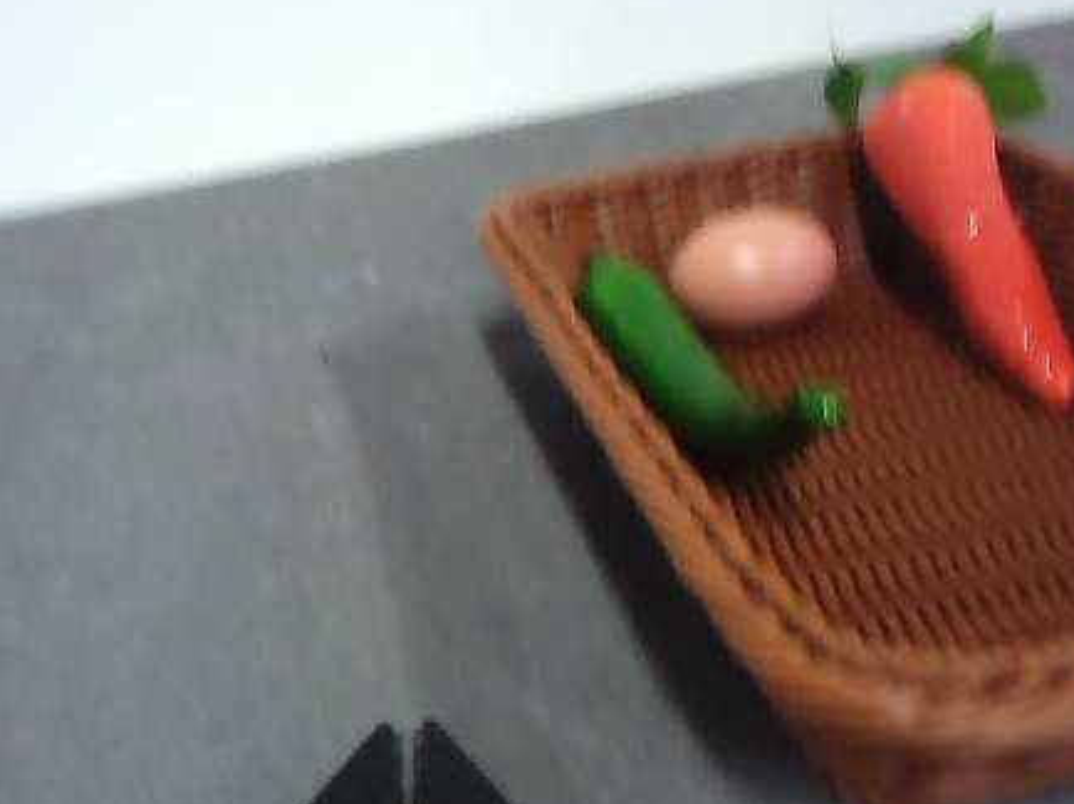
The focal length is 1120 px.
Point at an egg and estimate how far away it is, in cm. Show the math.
Pixel: (756, 265)
Endpoints: (669, 268), (835, 268)
Size in the image = 835 - 669 = 166 px
True size: about 5.9 cm
Depth = focal length * true size / size in the image = 1120 * 5.9 / 166 = 39.8 cm
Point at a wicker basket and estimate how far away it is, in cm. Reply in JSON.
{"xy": [944, 592], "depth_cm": 29.9}
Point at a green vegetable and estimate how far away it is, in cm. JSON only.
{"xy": [642, 322], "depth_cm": 37.8}
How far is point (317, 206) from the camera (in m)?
0.671
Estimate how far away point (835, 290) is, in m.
0.450
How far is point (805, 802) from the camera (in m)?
0.262
